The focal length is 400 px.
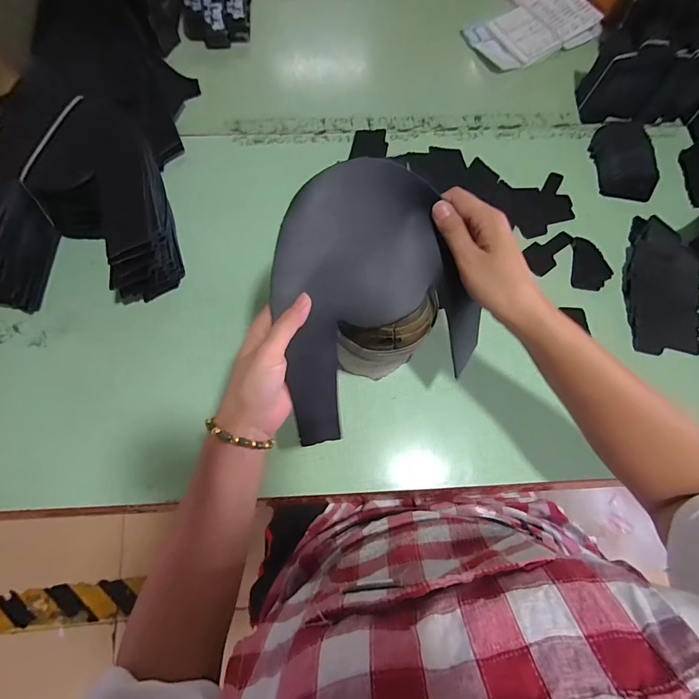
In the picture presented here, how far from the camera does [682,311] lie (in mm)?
531

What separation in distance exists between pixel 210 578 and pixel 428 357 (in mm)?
335

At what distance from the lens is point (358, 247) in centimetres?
35.1

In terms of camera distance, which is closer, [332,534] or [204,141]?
[332,534]

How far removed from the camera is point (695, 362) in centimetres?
51.9

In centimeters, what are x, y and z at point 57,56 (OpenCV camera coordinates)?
(-42.5, -42.6, 58.3)

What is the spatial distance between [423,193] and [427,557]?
0.302 meters

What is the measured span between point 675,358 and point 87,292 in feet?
2.537

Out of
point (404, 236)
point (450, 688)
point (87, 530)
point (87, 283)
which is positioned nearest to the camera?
point (450, 688)

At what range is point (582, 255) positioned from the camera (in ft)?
1.832

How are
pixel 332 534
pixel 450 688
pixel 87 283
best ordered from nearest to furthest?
pixel 450 688 → pixel 332 534 → pixel 87 283

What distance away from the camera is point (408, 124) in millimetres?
627

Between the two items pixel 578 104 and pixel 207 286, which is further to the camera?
pixel 578 104

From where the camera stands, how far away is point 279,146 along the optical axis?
60.8 centimetres

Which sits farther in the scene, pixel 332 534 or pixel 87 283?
pixel 87 283

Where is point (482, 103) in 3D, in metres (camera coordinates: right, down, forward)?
(0.212, -0.392, 0.638)

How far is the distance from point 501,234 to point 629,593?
250 mm

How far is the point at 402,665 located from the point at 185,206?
58.1cm

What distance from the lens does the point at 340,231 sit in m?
0.345

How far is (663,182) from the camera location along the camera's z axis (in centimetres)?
59.6

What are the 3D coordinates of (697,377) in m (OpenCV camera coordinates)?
(0.448, 0.036, 0.515)

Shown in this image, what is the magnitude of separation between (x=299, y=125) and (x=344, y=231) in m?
0.376

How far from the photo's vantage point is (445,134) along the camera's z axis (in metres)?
0.621
